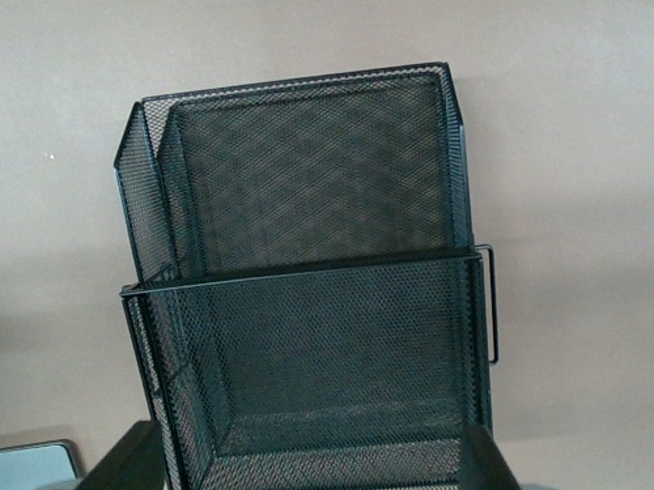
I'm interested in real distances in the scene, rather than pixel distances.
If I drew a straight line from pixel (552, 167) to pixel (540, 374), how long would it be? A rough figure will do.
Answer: about 8 in
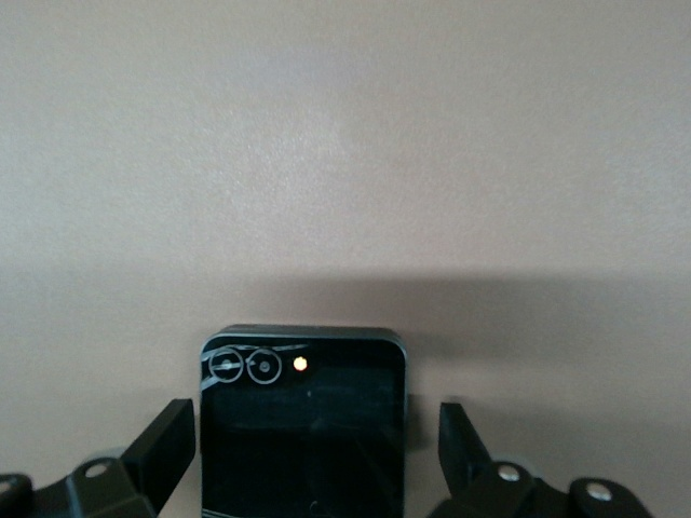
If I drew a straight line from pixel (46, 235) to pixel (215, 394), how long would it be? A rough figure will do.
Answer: about 4 in
